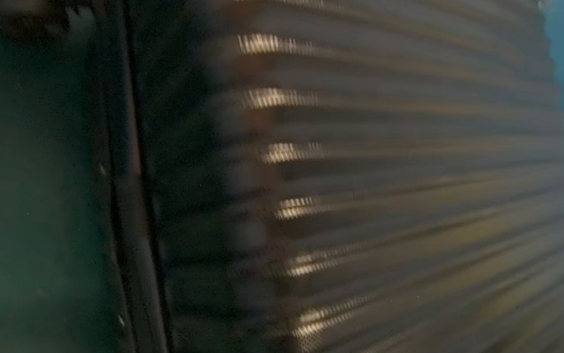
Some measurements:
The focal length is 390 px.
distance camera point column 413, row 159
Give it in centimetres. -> 15.9 centimetres
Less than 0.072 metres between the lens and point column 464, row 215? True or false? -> false
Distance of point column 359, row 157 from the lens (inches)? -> 5.6 inches
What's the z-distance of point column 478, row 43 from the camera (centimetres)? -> 21.1 centimetres
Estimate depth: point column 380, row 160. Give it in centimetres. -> 14.8 centimetres
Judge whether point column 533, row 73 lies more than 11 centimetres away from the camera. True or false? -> true
